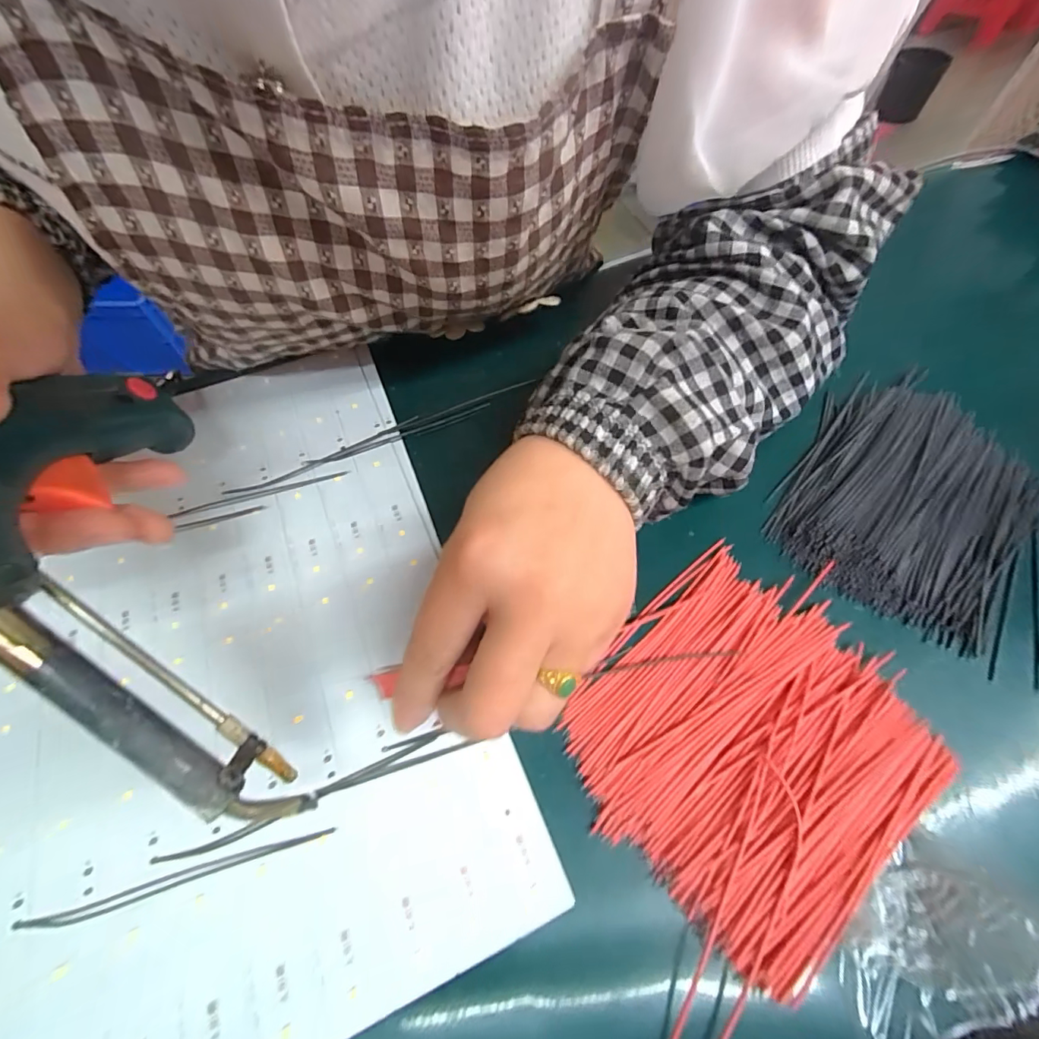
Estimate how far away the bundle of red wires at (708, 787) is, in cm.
19.1
